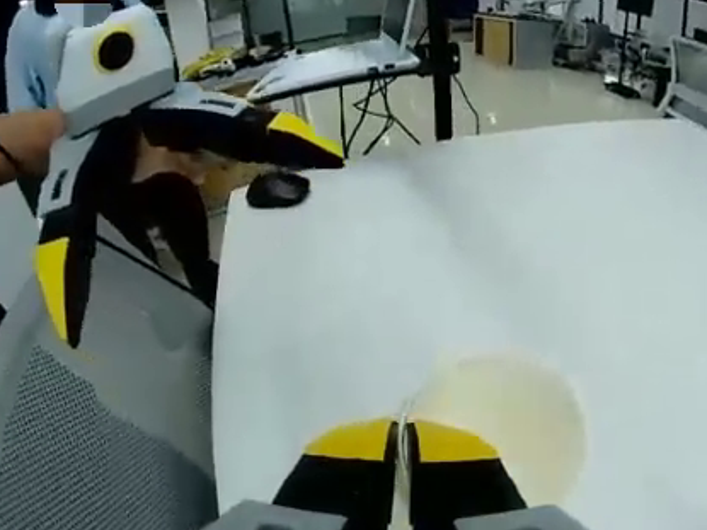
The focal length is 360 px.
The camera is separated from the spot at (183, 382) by 28 centimetres.
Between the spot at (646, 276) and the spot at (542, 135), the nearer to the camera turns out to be the spot at (646, 276).
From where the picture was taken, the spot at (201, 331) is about 34 centimetres away.
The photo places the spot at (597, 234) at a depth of 35 centimetres.
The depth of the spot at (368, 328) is 32 centimetres.
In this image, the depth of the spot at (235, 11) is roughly 492 centimetres.
